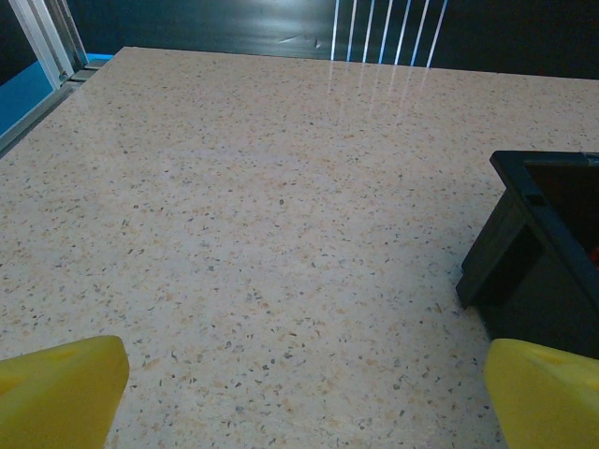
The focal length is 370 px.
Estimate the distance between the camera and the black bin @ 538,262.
14.8 cm
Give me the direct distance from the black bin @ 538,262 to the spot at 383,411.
9.2 cm
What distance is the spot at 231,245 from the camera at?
22.6 cm
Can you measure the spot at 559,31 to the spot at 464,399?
42.0 cm
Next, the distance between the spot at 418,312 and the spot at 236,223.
12.4 cm
